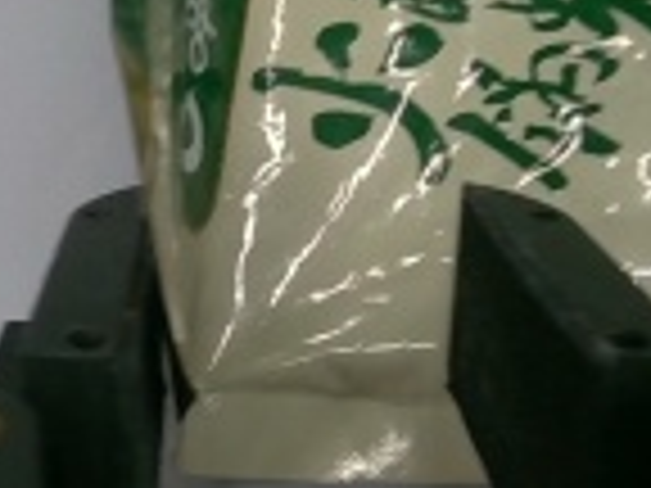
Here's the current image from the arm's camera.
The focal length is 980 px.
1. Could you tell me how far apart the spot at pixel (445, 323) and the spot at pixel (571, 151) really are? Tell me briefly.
The distance is about 0.03 meters.
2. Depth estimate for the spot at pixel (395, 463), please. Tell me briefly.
Close to 0.12 meters.
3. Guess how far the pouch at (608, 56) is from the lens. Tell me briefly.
0.14 meters or so.
